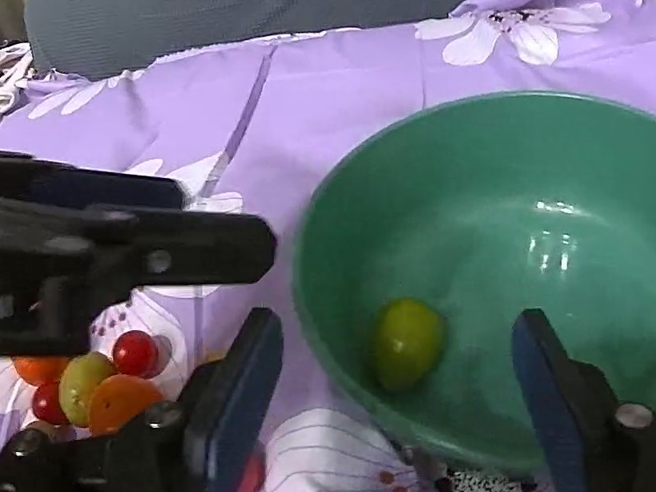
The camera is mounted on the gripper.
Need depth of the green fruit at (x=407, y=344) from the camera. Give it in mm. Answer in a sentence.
Seen from the camera, the green fruit at (x=407, y=344) lies at a depth of 211 millimeters.
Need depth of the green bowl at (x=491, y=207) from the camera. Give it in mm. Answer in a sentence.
Seen from the camera, the green bowl at (x=491, y=207) lies at a depth of 293 millimeters.
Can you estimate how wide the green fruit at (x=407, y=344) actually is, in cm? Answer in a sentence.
Edge to edge, the green fruit at (x=407, y=344) spans 3.2 centimeters.
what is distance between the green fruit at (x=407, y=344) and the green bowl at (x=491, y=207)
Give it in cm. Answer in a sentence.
The green bowl at (x=491, y=207) lies at a distance from the green fruit at (x=407, y=344) of about 11.3 centimeters.
